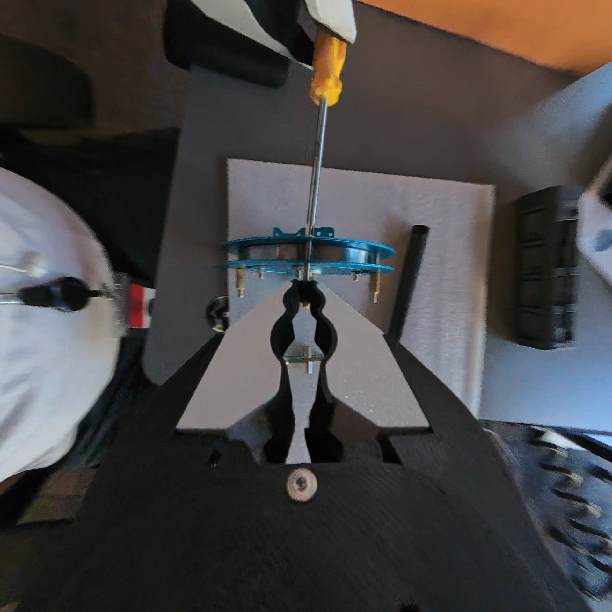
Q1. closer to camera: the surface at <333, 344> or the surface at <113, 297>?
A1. the surface at <333, 344>

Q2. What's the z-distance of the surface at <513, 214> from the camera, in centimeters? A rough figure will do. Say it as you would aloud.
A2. twenty-nine centimetres

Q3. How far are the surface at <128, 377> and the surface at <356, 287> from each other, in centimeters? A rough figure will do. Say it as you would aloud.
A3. thirty-two centimetres

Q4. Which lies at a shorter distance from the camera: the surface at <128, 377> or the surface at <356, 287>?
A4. the surface at <356, 287>

